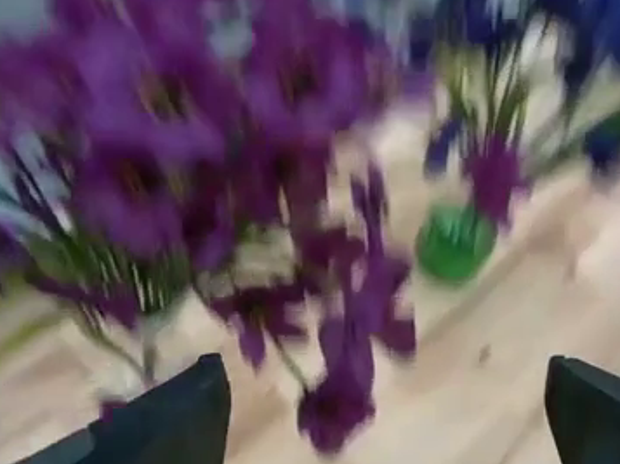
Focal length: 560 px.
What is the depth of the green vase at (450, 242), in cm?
49.9
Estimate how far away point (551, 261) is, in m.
0.561
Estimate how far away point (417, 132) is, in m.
0.612
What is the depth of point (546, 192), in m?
0.610
